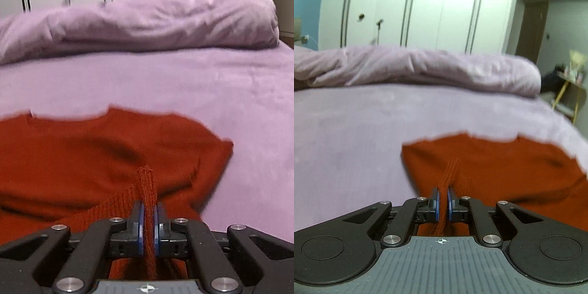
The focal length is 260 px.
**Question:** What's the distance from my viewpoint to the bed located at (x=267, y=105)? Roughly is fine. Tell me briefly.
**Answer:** Looks like 41 cm.

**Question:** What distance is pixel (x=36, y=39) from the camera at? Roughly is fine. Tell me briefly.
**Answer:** Approximately 79 cm.

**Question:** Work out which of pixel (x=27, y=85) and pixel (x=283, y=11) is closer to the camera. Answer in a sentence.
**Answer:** Pixel (x=27, y=85) is closer to the camera.

